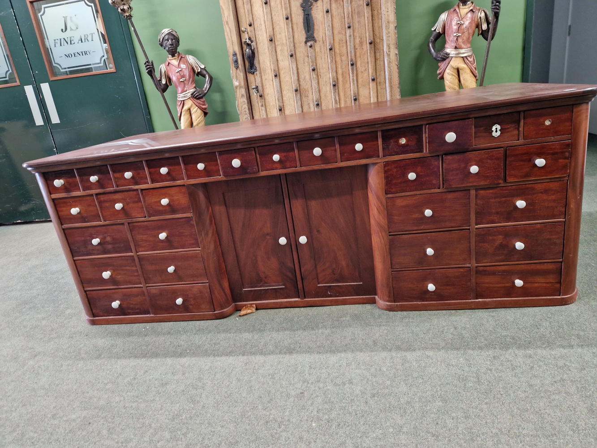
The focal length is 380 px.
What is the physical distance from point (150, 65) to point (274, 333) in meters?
2.82

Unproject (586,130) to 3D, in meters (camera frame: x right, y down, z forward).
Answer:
(1.10, -0.36, 1.44)

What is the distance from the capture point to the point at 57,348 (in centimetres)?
192

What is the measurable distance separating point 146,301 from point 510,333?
174cm

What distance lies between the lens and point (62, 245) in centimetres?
190

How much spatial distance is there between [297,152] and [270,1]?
2306mm

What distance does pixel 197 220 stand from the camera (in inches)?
71.6

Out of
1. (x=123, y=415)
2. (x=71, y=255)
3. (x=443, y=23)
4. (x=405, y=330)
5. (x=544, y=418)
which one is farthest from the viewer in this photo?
(x=443, y=23)

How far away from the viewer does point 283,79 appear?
346 cm

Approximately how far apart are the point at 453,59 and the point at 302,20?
1309 mm

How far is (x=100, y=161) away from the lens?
1.77 metres

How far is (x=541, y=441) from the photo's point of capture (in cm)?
110

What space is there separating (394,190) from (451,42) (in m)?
2.07

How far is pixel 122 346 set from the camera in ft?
6.10

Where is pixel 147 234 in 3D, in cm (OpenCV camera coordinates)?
(-75, 5, 188)

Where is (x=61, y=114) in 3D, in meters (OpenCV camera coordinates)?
(-2.44, -1.13, 3.89)

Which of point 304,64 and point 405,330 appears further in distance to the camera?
point 304,64

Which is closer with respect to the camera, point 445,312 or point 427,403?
point 427,403

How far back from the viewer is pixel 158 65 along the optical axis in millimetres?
3700

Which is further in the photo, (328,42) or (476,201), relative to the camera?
(328,42)

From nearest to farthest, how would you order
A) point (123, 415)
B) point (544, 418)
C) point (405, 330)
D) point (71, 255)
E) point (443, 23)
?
point (544, 418)
point (123, 415)
point (405, 330)
point (71, 255)
point (443, 23)

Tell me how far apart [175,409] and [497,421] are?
111 centimetres

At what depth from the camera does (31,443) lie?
134 cm
